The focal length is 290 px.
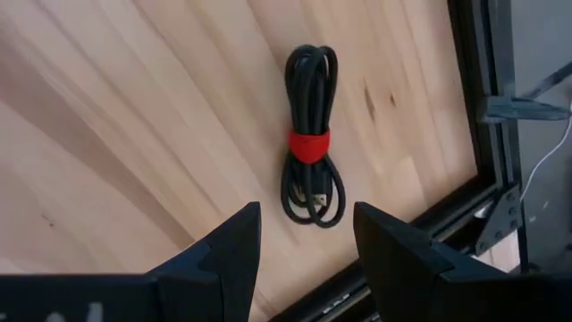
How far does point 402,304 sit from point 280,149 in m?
0.15

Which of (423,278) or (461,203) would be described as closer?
(423,278)

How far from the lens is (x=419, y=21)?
8.35 inches

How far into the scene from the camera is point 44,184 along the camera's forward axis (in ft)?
0.56

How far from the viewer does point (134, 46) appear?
0.527ft

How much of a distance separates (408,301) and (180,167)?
160mm

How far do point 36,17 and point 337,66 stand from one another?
0.16m

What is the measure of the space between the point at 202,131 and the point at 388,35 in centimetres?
14.9

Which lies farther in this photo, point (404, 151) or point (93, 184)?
point (404, 151)

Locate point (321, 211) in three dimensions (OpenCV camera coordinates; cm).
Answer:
(2.9, 3.8, 22.3)

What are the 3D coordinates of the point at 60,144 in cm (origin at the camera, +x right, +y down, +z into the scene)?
(-12.9, -1.1, 16.5)

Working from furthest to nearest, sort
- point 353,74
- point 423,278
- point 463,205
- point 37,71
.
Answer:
point 463,205 → point 353,74 → point 37,71 → point 423,278

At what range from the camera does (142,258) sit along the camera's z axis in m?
0.20

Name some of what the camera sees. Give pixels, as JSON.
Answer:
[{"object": "red band", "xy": [309, 146]}]

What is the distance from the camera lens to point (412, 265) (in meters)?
0.07

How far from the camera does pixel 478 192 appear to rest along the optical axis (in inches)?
10.95

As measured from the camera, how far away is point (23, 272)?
18.3 centimetres

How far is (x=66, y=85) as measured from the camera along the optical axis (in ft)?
0.51
